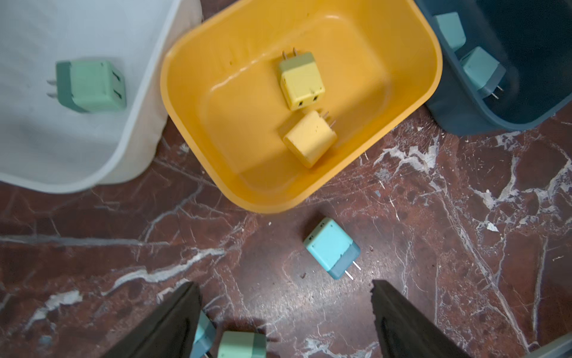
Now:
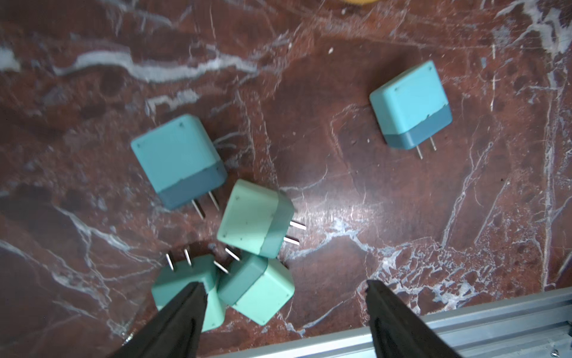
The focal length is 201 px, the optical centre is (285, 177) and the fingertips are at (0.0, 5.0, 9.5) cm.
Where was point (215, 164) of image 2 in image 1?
[204, 334]
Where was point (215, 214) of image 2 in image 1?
out of view
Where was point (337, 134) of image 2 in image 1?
[289, 274]
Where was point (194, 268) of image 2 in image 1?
out of view
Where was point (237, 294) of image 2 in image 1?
out of view
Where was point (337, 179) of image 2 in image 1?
[299, 307]
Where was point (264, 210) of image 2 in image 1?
out of view
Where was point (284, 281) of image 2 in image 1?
out of view
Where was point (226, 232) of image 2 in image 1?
out of view
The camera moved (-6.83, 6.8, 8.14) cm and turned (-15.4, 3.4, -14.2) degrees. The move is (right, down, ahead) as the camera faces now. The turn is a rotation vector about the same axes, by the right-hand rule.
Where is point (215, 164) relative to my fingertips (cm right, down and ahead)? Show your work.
In image 1: (204, 334)
Lens distortion: small, but non-square pixels can throw off triangulation
Depth: about 12.7 cm
Right of the camera = (x - centre x) * depth / focal length = (215 - 285) * 12.7 / 201 = -4.4 cm
Down from the camera = (y - centre y) * depth / focal length = (164 - 177) * 12.7 / 201 = -0.8 cm
From the fingertips = (right, down, depth) - fingertips = (-4.4, -0.8, 12.7) - (0.0, 5.0, 9.5) = (-4.4, -5.8, 3.2) cm
Between the fingers? no
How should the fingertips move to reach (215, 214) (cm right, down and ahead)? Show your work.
In image 1: out of view, so can't triangulate
Depth: about 15.9 cm
Right of the camera: about -5.5 cm
Down from the camera: about 2.7 cm
From the fingertips = (right, down, depth) - fingertips = (-5.5, 2.7, 15.9) - (0.0, 5.0, 9.5) = (-5.5, -2.3, 6.4) cm
Between the fingers? no
